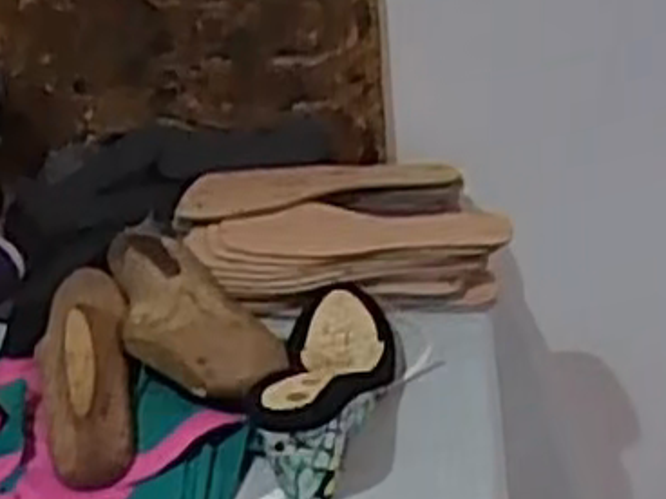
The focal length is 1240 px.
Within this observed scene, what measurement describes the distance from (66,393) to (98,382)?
2.4 centimetres

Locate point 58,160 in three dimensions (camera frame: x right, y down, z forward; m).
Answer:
(-0.233, -0.076, 1.069)

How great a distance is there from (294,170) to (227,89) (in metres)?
0.086

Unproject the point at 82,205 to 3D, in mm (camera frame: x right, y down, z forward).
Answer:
(-218, -38, 1095)

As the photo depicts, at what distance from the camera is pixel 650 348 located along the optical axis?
1.345 m

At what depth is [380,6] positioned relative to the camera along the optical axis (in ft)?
3.042

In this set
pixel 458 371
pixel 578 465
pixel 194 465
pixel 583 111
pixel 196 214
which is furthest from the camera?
pixel 578 465

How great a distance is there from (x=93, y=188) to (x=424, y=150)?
29.5 centimetres

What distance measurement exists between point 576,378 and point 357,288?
41.5 centimetres

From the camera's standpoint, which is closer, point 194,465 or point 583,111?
point 194,465

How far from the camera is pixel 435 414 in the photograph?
2.868 ft

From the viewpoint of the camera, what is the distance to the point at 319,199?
3.334ft

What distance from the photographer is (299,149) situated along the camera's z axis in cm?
106.3

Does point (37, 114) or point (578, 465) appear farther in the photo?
point (578, 465)

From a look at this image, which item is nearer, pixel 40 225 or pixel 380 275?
pixel 380 275

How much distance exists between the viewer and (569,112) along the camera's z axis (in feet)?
3.884

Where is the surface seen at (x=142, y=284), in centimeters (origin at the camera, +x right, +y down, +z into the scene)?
(-14.4, 2.7, 94.7)

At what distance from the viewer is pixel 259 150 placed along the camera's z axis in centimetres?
105.7

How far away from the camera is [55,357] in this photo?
2.848ft

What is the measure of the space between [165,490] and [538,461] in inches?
22.66

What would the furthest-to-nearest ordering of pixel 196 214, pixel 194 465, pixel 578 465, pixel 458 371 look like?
pixel 578 465 > pixel 196 214 > pixel 458 371 > pixel 194 465

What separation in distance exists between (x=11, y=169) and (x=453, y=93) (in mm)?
379

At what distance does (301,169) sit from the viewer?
1045 millimetres
